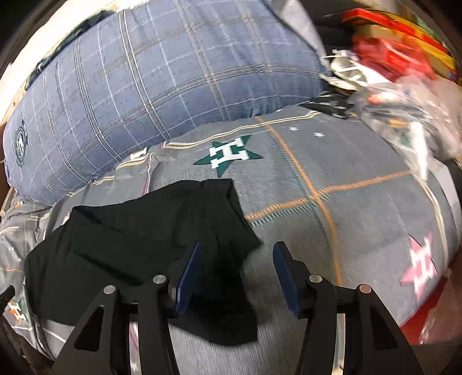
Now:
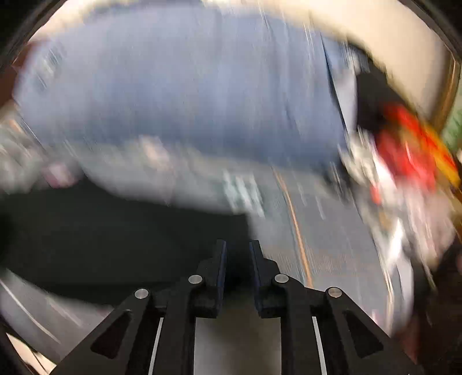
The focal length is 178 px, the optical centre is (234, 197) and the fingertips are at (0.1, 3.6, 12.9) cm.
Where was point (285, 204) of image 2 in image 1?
[275, 143]
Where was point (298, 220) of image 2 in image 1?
[295, 153]
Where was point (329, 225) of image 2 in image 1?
[336, 149]
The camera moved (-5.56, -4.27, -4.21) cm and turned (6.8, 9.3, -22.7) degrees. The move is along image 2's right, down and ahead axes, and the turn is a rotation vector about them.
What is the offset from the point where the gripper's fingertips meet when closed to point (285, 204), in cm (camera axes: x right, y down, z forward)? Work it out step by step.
In image 1: (275, 143)
Lens distortion: small
With the camera's turn undone = (275, 143) rotated by (-6.8, -9.3, 22.7) degrees = (258, 179)
Parallax in x = 258 - 285 = -27 px
Pixels from centre = 258 - 234 = 24 px
Depth = (focal length × move right - pixels from centre × move ahead) / parallax = (178 × (-5.56) - 24 × (-4.21)) / (-27) = (-989.68 - (-101.04)) / (-27) = -888.64 / (-27) = 32.9 cm
Right of the camera ≈ 9.7 cm
Down from the camera ≈ 1.4 cm
Offset = (right, down, depth) - fingertips = (9.7, 1.4, 32.9) - (0.1, 3.6, 12.9) = (9.6, -2.2, 20.0) cm
Between the fingers? no
